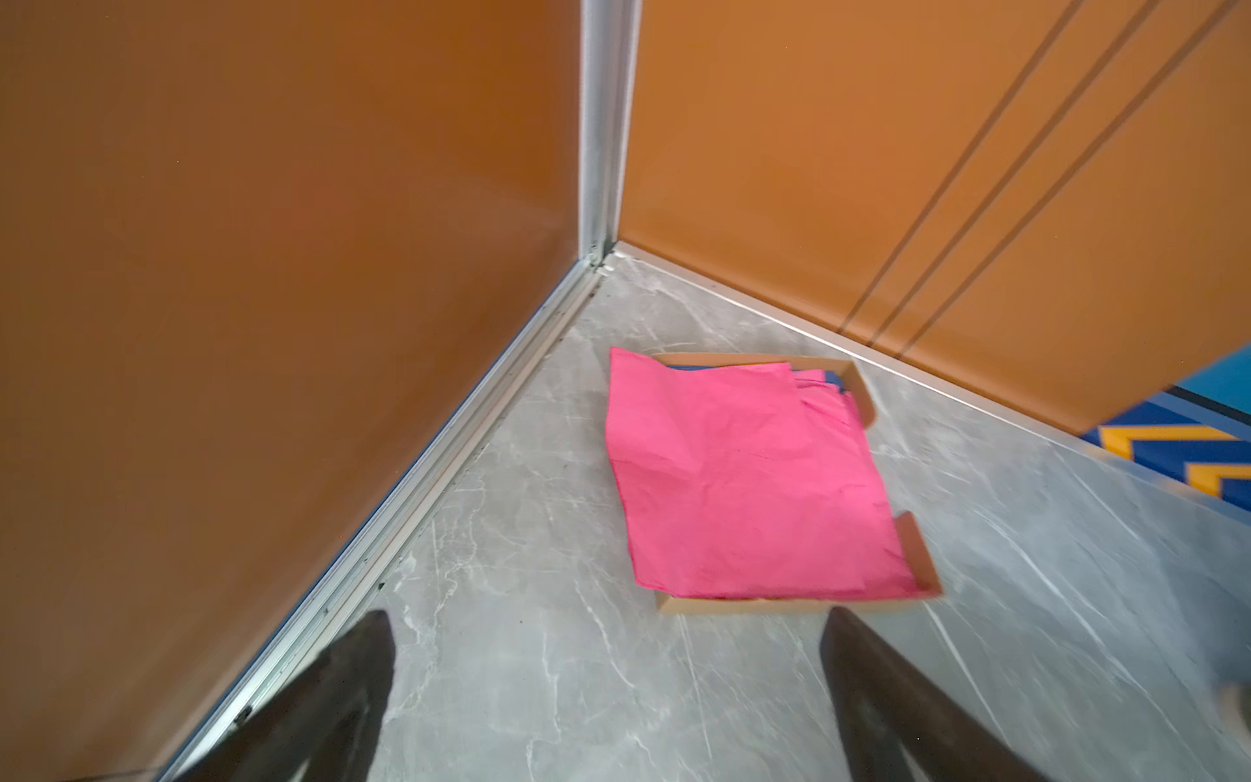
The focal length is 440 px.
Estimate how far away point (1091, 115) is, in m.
0.329
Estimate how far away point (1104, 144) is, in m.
0.336
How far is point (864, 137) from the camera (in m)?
0.404
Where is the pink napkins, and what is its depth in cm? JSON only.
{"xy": [743, 474], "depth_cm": 37.9}
